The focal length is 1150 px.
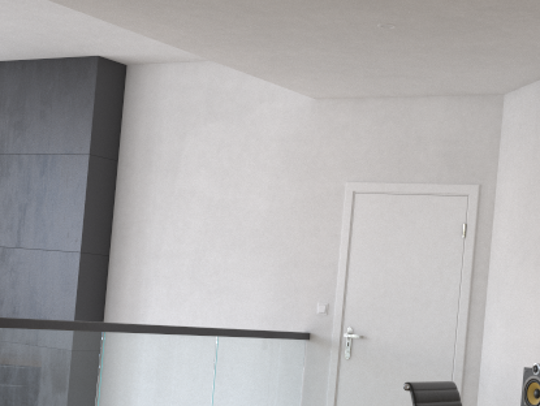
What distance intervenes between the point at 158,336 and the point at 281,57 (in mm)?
1757

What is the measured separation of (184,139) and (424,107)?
1.98m

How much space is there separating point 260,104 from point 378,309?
5.75ft

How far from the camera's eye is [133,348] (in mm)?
6354

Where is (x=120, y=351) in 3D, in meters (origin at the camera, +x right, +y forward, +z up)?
(-0.81, 6.27, -0.81)

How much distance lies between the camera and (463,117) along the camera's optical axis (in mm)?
7347

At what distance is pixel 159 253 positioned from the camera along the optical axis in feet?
28.3

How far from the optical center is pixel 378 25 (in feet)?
19.0

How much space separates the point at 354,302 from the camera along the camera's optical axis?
7.63 metres

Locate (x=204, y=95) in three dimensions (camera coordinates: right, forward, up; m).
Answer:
(-0.47, 8.56, 0.78)

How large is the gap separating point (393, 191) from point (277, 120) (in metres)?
1.09

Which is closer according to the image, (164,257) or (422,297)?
(422,297)

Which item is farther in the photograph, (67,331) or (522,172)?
(522,172)

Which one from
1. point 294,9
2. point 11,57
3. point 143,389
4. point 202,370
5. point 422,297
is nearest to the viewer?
point 294,9

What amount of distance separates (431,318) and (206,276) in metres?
1.84

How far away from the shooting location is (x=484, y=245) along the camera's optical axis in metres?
7.16

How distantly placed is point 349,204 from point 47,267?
8.25 ft

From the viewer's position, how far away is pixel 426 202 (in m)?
7.42

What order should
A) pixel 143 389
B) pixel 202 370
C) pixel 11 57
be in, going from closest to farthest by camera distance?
pixel 143 389, pixel 202 370, pixel 11 57

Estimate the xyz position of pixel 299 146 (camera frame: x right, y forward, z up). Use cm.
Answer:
(21, 803, 39)

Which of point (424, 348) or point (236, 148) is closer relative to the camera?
point (424, 348)

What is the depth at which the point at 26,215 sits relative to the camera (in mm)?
9009

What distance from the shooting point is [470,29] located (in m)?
5.68
